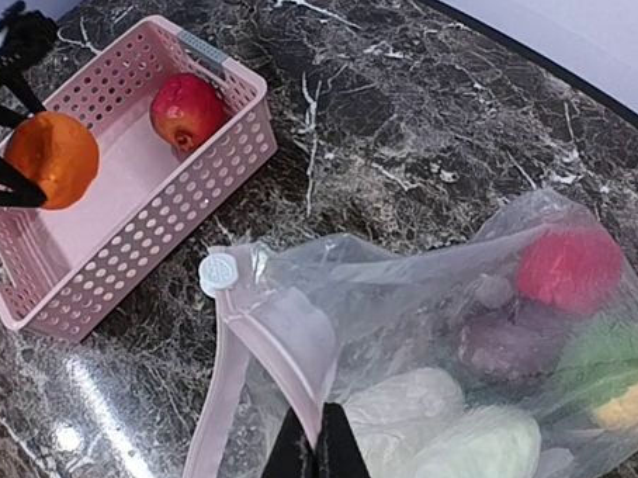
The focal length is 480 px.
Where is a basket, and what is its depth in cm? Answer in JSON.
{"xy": [23, 249], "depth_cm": 44.1}
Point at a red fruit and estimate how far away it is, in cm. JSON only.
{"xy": [189, 114], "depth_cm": 43.1}
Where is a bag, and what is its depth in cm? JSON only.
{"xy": [500, 367], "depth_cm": 29.9}
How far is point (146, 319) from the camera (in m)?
0.388
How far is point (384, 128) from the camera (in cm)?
44.8
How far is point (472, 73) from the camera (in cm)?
46.3
